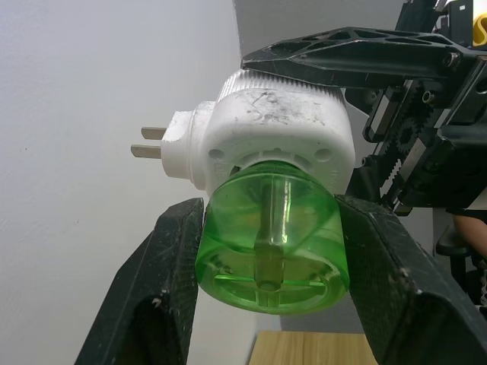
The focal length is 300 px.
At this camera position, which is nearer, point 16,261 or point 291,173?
point 291,173

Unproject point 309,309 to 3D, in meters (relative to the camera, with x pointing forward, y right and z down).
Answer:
(0.083, 0.019, 0.035)

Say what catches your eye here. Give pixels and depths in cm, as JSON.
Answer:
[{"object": "heater", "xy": [277, 126], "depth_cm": 8.5}, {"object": "bottle", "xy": [270, 246], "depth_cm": 7.0}]

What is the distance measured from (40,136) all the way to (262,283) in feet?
0.740

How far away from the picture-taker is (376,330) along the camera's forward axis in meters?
0.068

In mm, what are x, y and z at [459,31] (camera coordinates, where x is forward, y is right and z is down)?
(123, 91, -63)

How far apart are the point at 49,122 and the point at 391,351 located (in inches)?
10.41

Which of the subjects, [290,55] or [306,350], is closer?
[290,55]

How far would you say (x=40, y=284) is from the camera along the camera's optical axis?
21.1 cm

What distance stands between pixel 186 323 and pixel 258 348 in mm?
566

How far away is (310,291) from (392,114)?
83mm

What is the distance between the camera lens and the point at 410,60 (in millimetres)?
97

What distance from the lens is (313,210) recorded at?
7.7 centimetres

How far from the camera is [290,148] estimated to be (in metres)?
0.089

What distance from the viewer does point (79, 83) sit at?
0.268m

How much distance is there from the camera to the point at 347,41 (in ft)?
0.315

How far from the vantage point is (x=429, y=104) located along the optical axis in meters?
0.105

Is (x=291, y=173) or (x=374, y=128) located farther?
(x=374, y=128)
